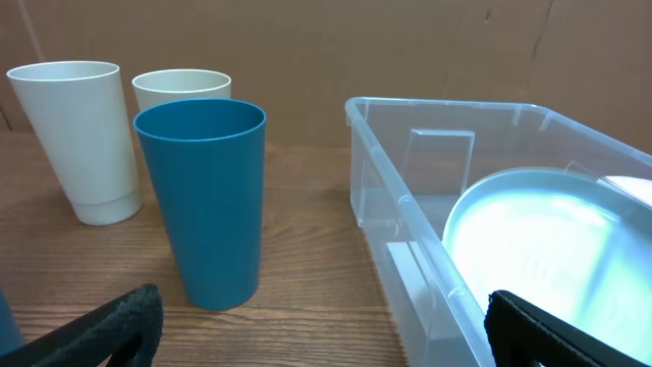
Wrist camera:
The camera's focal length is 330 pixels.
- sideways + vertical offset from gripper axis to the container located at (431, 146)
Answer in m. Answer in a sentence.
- The in-plane displacement from the gripper axis to the container located at (431, 146) amounts to 0.133m to the right and 0.070m down.
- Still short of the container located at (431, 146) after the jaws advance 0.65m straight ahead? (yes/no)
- No.
